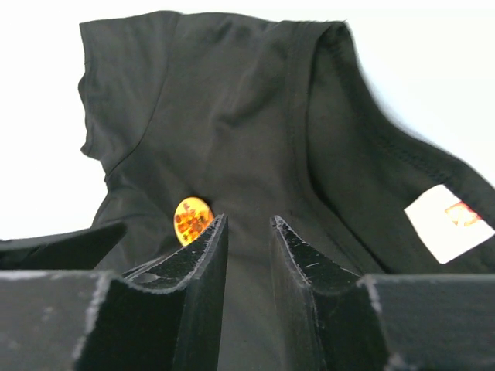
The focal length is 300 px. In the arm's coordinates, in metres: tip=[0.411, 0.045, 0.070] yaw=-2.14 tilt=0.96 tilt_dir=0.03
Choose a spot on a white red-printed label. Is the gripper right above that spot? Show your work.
White red-printed label: at (448, 220)
Going straight down, the gripper lands at: (302, 204)
Error right in the image: about 0.078 m
Error up in the image: about 0.001 m
Image right, in the arm's axes = (cos(yaw), sin(yaw)) = (cos(-2.14), sin(-2.14)) = (-0.539, -0.842)
Image up, in the arm's axes = (-sin(yaw), cos(yaw)) = (0.842, -0.539)
Move = error right * image right + error up * image up = 0.078 * (-0.539, -0.842) + 0.001 * (0.842, -0.539) = (-0.041, -0.066) m
Goal = tip + move = (0.411, 0.045) + (-0.041, -0.066) = (0.370, -0.021) m
Length of the move = sqrt((-0.041)^2 + (-0.066)^2) = 0.078 m
Lined up (within 0.02 m)? 0.078 >= 0.02, so no
